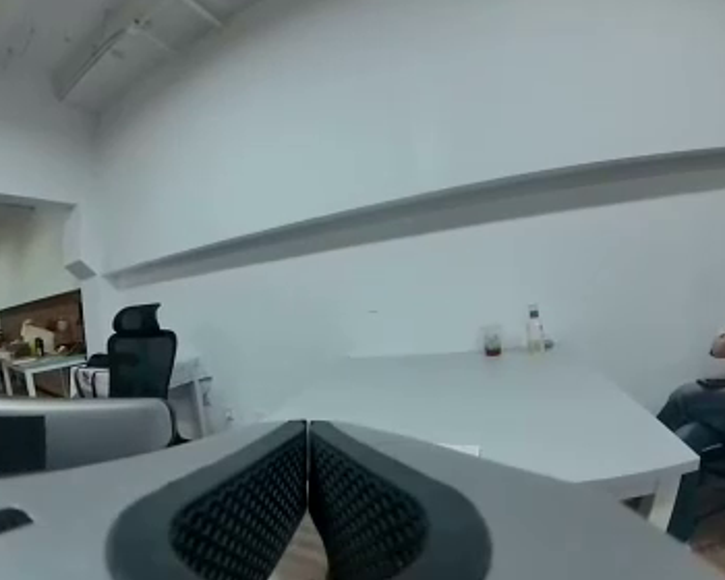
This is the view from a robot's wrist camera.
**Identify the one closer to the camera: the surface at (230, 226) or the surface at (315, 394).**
The surface at (315, 394).

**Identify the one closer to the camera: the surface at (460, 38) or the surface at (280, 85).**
The surface at (460, 38).

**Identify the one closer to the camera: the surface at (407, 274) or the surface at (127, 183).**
The surface at (407, 274).

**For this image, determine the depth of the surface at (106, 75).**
5.5 ft.

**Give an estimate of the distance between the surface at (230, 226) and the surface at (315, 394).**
3.5 ft.

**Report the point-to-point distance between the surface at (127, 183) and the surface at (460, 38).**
7.9 ft.

